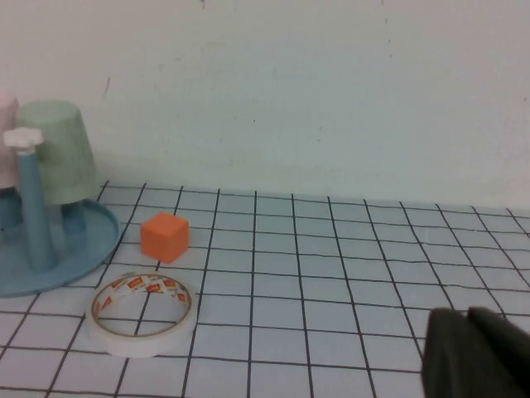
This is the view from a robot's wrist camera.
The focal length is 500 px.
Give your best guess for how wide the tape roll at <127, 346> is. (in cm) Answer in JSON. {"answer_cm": 8.0}
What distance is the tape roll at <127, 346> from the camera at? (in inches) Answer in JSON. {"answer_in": 13.8}
